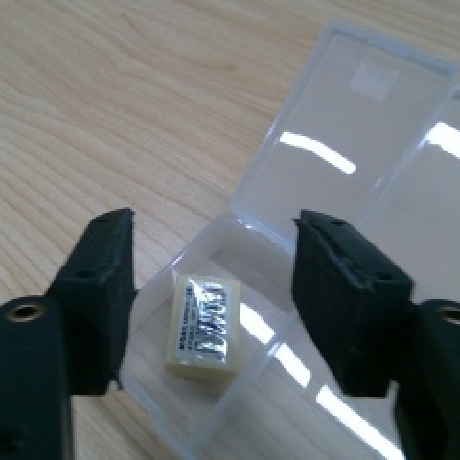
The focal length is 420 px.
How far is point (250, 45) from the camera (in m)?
0.261
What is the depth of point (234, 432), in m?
0.128
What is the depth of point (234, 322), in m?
0.143
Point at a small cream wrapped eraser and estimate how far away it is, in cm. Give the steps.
Pixel: (204, 326)
Opposite edges: (202, 276), (202, 378)
Size in the image = 378 − 276 = 102 px
Real size ≈ 3.6 cm
Depth = focal length × real size / size in the image = 420 × 3.6 / 102 = 14.8 cm
